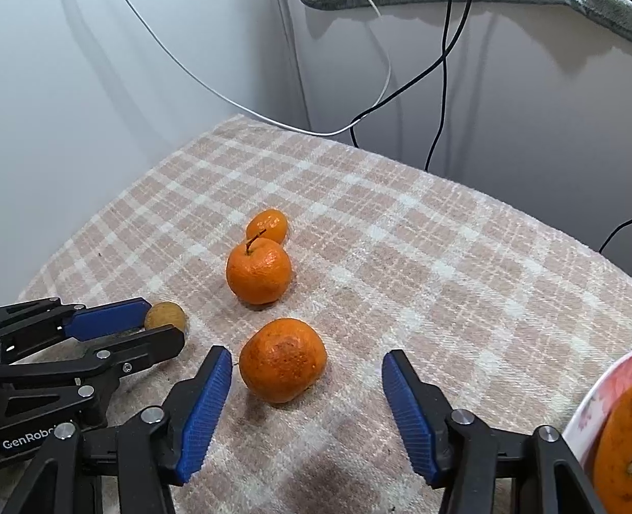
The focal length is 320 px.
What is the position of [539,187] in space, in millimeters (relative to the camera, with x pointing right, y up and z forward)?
(264, 86, 297)

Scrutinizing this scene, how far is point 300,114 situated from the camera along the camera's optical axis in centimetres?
47.1

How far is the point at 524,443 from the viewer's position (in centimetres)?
6.3

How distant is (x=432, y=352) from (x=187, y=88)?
358 mm

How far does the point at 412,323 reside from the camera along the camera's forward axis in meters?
0.156

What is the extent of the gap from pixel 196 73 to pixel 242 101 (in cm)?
8.4

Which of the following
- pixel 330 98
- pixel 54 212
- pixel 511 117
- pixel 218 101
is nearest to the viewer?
pixel 54 212

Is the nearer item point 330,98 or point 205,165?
point 205,165

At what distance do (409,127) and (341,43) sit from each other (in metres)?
0.144

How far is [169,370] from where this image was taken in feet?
0.516

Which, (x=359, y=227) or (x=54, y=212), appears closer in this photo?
(x=359, y=227)

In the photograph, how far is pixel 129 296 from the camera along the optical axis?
19.4 centimetres

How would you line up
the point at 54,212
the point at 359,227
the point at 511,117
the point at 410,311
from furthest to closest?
the point at 511,117 → the point at 54,212 → the point at 359,227 → the point at 410,311

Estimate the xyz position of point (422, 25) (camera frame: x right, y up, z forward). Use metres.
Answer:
(0.118, 0.254, 0.261)

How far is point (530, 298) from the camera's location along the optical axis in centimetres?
15.3

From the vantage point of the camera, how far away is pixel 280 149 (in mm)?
283

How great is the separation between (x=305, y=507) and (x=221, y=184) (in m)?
0.246

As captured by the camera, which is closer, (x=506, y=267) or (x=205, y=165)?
(x=506, y=267)

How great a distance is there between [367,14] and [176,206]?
30.6 centimetres

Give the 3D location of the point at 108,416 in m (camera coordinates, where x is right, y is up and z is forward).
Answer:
(-0.120, -0.091, 0.136)

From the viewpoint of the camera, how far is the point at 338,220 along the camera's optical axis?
0.690ft

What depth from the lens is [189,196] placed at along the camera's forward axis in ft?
0.855

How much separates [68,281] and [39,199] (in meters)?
0.097
